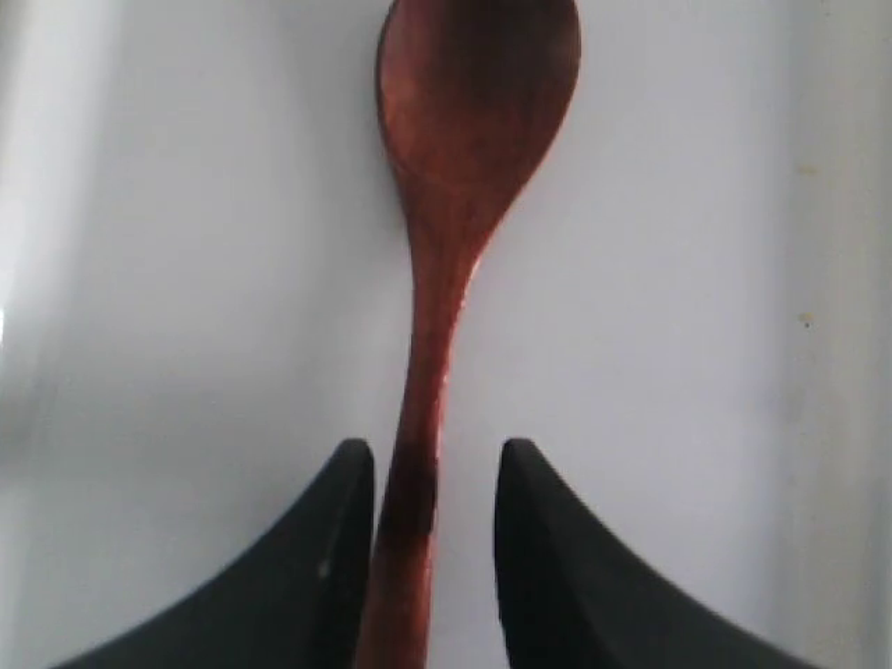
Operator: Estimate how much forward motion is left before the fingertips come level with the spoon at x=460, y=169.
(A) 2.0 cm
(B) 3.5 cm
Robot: B
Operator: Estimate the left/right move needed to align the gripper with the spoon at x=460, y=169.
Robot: 0.4 cm to the right
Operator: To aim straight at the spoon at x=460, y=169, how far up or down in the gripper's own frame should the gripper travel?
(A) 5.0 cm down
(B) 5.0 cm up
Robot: B
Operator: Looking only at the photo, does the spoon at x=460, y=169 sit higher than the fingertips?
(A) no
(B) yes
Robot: B
